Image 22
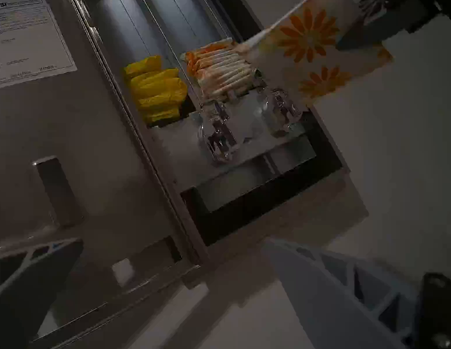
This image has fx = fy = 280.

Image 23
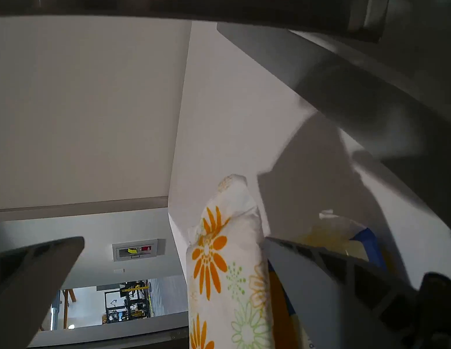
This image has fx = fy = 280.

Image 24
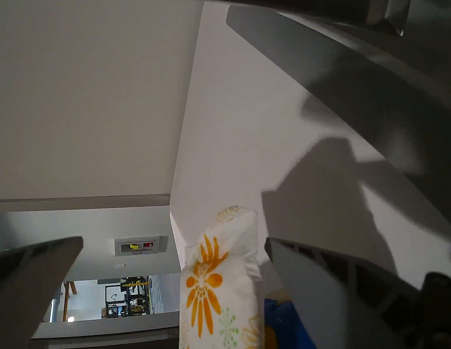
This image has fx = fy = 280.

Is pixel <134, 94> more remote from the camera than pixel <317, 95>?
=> yes
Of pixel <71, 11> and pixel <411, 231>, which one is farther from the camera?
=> pixel <71, 11>
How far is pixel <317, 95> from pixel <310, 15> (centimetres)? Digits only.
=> 7.3
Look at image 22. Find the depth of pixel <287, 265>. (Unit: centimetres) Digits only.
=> 10.0
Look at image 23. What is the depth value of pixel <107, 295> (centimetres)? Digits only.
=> 435.4
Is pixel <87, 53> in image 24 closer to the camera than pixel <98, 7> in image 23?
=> no
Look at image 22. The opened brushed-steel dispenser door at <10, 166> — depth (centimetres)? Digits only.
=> 27.9
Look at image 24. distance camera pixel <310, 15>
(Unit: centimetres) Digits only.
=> 10.8
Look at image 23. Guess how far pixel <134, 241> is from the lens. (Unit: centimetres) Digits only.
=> 329.4
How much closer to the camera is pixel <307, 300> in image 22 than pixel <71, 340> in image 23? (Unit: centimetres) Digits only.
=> 102.9
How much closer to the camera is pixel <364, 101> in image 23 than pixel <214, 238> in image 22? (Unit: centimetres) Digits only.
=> 22.3
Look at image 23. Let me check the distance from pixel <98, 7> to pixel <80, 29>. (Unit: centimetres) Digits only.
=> 37.0
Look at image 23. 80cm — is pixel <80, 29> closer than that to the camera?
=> yes
